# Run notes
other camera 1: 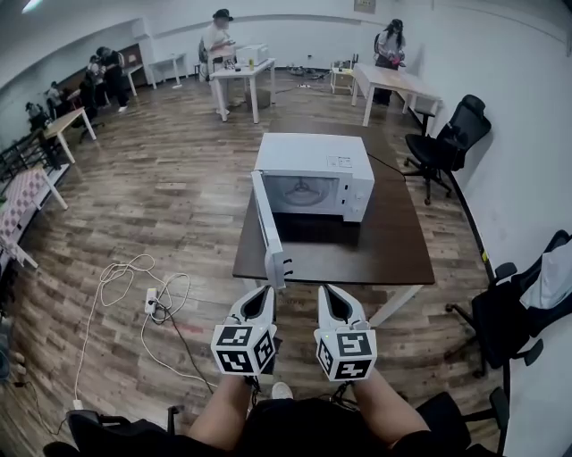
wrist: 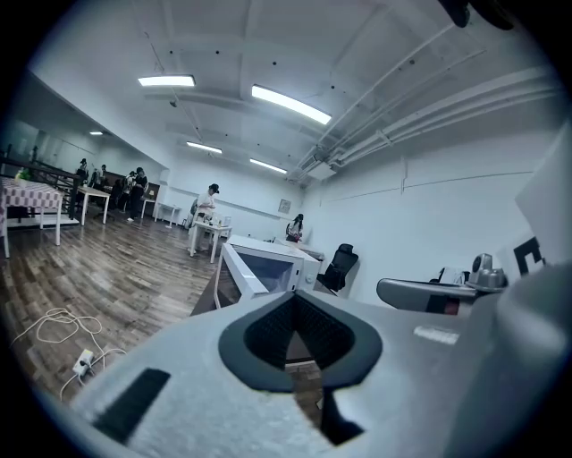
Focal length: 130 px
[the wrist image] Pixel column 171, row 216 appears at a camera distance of 4.3 m.
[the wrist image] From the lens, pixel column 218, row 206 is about 4.9 m away.
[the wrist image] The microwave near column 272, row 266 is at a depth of 0.6 m.
